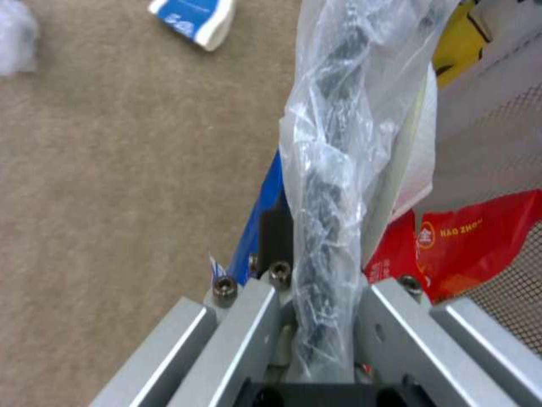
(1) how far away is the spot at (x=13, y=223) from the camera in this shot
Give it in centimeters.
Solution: Estimated at 34 cm.
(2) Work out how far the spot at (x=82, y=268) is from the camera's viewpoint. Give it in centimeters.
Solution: Depth: 34 cm.
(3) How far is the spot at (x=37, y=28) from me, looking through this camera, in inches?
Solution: Approximately 16 in.
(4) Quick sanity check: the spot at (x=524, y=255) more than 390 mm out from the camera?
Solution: No
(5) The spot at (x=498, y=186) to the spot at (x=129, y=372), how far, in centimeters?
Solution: 24 cm
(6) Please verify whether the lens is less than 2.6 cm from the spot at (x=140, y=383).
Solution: No
